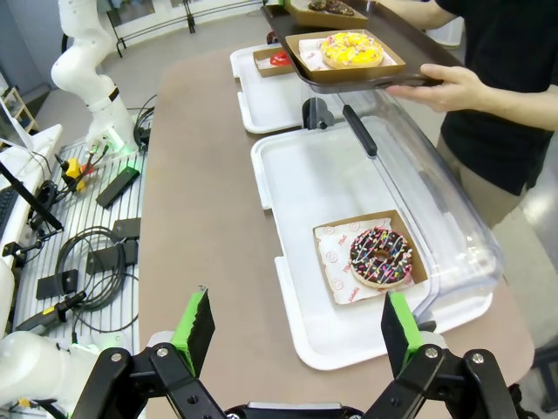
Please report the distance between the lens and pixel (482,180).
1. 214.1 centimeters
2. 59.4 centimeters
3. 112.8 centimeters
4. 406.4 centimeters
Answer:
2
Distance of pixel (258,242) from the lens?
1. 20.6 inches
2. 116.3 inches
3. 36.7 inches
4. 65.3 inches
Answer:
1
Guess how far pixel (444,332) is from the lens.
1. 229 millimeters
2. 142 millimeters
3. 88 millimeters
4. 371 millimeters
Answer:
4
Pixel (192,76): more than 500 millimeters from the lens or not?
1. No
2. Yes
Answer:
2
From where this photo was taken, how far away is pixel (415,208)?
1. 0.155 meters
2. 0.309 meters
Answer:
2
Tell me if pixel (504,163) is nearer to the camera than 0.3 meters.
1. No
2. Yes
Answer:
1
